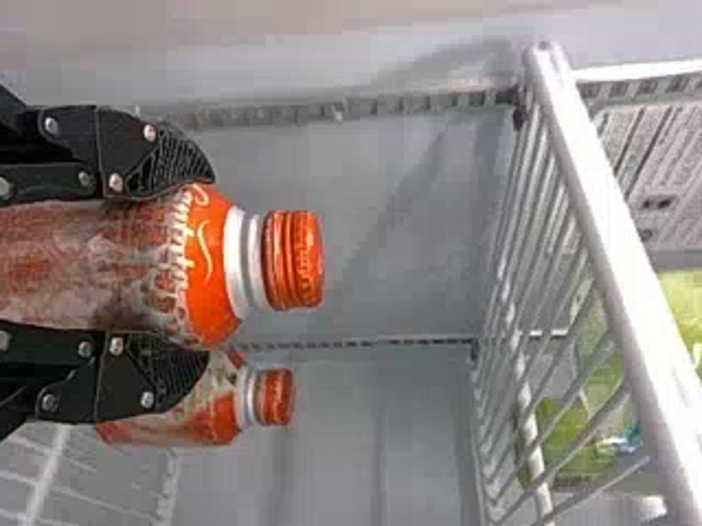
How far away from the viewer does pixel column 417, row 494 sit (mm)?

423mm

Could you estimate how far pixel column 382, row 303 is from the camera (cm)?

41.6cm

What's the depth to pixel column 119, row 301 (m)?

0.146m

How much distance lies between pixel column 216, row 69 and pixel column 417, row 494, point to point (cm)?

37.8cm

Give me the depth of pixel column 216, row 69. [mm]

240mm

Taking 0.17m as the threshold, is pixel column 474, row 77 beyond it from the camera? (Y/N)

Y

